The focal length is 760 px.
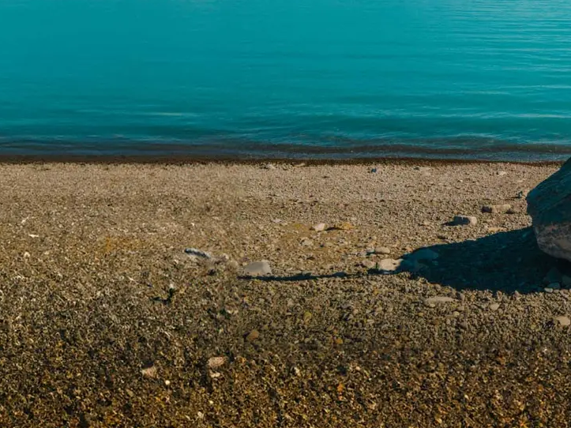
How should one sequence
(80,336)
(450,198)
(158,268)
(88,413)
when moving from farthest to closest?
(450,198)
(158,268)
(80,336)
(88,413)

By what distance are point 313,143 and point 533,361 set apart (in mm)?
19352

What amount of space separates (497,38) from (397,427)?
193 ft

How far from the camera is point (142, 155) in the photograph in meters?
27.9

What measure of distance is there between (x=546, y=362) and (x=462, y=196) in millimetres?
9240

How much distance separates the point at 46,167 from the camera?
2526 centimetres

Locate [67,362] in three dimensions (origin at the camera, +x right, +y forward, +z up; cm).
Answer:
(-291, 1100, -199)

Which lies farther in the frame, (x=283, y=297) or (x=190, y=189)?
(x=190, y=189)

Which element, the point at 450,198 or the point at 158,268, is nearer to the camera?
the point at 158,268

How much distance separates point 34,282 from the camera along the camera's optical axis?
13.5 metres

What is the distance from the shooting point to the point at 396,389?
9.96 m

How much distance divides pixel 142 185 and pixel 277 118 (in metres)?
12.8

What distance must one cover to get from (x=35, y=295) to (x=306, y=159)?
1462cm

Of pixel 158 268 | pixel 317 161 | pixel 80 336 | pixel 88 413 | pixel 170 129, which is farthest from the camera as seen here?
pixel 170 129

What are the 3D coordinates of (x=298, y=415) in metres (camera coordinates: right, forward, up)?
(0.20, 9.55, -2.45)

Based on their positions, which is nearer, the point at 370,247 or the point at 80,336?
the point at 80,336

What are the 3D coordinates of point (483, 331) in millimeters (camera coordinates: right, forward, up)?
(2957, 11169, -1742)

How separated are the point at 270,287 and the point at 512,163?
1394 cm

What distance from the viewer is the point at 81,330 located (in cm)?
1183

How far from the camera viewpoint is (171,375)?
10536 millimetres

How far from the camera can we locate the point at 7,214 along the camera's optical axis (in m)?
18.0

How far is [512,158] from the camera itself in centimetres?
2604

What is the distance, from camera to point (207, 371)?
10577 mm
